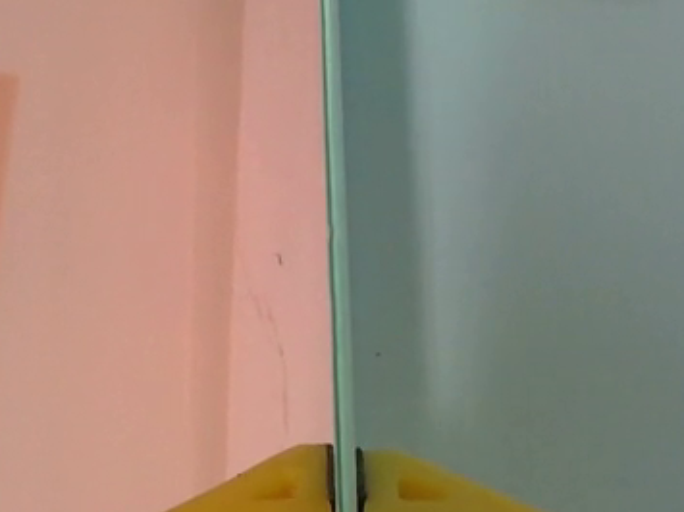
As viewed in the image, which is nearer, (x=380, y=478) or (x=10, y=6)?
(x=380, y=478)

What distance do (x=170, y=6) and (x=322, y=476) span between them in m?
0.359

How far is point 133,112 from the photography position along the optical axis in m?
0.388

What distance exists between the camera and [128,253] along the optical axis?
1.279ft

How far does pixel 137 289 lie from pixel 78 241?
3.9cm

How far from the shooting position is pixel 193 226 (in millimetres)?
407

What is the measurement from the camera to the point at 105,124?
0.382 m

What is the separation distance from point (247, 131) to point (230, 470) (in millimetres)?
178

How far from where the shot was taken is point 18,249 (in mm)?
364

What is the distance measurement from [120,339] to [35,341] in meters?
0.041

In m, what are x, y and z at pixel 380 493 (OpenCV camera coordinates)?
(0.004, 0.025, 0.080)

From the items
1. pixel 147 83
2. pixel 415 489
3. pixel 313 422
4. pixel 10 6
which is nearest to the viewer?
pixel 415 489

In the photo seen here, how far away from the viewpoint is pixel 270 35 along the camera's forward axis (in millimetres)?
371

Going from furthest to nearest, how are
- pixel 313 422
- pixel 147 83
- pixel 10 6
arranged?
pixel 147 83 > pixel 10 6 > pixel 313 422

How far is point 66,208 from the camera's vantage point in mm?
374

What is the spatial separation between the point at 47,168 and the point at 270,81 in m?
0.118

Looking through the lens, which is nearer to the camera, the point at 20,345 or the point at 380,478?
the point at 380,478

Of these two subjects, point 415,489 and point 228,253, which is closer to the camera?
point 415,489

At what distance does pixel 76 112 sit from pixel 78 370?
129 millimetres

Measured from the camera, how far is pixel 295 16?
0.345 m

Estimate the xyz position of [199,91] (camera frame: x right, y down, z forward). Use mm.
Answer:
(-77, -89, 405)

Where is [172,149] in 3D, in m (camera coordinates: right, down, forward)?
(-0.090, -0.057, 0.399)

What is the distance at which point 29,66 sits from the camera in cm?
36.3
